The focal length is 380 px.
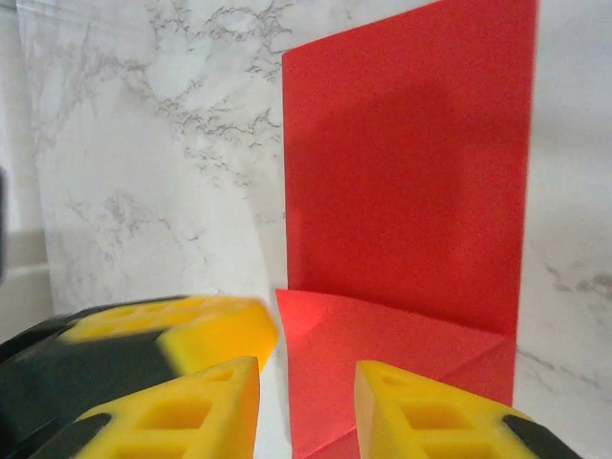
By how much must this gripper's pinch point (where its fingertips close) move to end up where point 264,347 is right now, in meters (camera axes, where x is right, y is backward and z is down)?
(-0.014, -0.031, 0.002)

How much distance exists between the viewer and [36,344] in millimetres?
116

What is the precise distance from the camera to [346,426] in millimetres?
163

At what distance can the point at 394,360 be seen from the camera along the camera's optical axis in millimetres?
142

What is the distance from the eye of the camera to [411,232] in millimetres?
132

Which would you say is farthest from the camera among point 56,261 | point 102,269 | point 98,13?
point 56,261

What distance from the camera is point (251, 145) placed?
18.9 cm

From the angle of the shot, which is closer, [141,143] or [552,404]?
[552,404]

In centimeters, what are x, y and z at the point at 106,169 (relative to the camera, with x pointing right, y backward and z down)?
(-18.1, -33.9, -5.7)

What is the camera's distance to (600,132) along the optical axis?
0.092 meters

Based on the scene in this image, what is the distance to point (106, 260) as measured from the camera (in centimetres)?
36.6

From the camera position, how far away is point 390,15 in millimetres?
128

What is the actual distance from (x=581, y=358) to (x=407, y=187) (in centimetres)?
7.0

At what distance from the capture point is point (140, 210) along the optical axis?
0.296 m

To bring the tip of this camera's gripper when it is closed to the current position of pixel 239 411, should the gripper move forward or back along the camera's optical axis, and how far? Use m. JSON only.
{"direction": "back", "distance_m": 0.022}

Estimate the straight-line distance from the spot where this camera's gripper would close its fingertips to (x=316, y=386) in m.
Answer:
0.087

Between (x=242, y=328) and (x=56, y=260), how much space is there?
0.512 m

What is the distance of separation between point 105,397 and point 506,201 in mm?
124

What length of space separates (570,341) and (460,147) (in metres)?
0.063

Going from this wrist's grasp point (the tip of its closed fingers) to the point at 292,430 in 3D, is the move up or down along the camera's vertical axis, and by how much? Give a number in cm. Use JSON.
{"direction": "down", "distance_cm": 6.4}

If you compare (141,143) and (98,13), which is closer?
(141,143)

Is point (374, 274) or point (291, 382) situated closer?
point (374, 274)

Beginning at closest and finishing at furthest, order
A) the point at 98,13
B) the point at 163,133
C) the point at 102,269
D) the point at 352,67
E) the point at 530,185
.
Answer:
the point at 530,185, the point at 352,67, the point at 163,133, the point at 98,13, the point at 102,269

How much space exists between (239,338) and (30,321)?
0.652m

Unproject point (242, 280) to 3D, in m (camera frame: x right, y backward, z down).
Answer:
(-0.035, -0.207, 0.026)

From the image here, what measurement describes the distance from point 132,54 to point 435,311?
0.277 m

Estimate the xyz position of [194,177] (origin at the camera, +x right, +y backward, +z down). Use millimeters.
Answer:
(-68, -231, -34)
